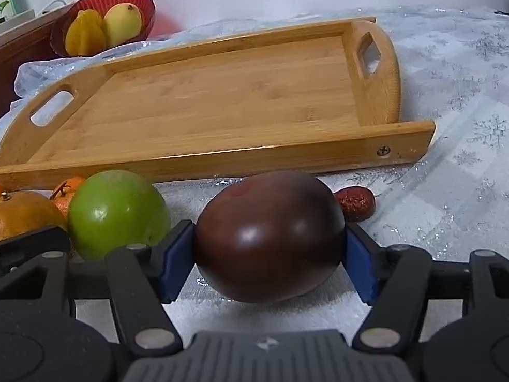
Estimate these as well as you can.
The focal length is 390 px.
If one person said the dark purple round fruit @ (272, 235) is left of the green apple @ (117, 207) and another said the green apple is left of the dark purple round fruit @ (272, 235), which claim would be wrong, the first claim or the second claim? the first claim
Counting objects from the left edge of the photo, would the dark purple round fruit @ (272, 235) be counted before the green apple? no
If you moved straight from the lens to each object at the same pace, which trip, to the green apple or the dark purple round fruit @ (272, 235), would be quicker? the dark purple round fruit
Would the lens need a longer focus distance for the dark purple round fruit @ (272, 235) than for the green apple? no
